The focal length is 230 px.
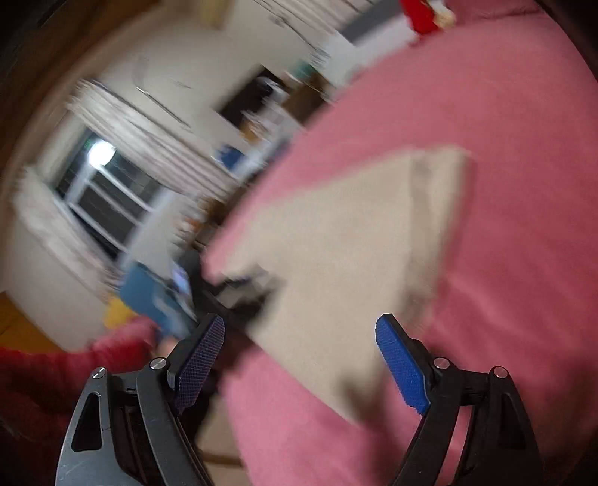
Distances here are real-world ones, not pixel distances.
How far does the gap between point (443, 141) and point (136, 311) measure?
246.7 cm

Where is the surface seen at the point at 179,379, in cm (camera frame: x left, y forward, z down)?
(4.3, 6.5, 4.5)

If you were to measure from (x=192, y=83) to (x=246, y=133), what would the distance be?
924 mm

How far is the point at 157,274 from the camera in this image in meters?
2.111

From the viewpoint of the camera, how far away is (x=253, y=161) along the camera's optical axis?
1406mm

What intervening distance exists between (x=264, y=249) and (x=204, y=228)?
5.197 ft

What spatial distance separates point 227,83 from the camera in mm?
1928

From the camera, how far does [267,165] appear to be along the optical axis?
1468 mm

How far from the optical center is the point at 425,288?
13.2 cm

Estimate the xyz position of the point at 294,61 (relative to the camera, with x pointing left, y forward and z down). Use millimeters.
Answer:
(55, 1920, -2149)

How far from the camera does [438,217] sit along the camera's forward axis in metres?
0.154

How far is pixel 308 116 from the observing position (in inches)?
80.60

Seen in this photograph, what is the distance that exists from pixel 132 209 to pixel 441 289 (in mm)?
2627

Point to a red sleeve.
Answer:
(55,374)

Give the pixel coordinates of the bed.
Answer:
(505, 149)

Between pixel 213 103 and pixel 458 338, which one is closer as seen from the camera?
pixel 458 338

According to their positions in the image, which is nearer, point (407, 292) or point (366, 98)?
point (407, 292)

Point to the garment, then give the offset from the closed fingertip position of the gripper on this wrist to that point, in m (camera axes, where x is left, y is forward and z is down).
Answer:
(355,231), offset (-0.055, 0.098, -0.058)

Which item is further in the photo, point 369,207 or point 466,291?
point 369,207

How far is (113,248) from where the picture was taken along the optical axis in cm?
191.0
